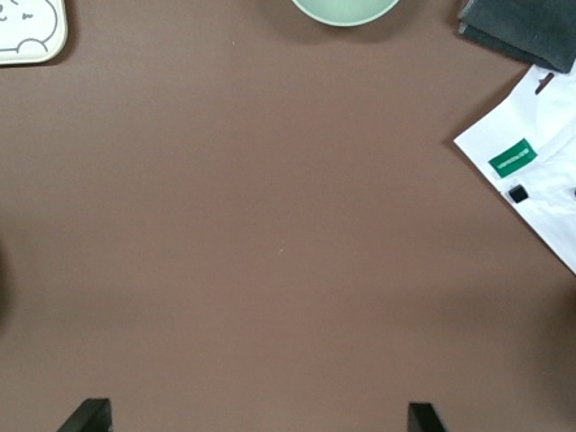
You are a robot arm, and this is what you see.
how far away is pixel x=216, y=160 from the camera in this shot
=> 52.3 centimetres
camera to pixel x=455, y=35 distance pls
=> 48.4 centimetres
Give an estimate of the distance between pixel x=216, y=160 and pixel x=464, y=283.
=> 29.3 centimetres
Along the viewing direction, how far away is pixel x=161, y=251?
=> 54.7 centimetres
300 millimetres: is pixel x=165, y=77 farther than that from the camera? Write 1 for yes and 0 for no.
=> 1
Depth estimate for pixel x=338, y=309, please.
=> 54.8 centimetres
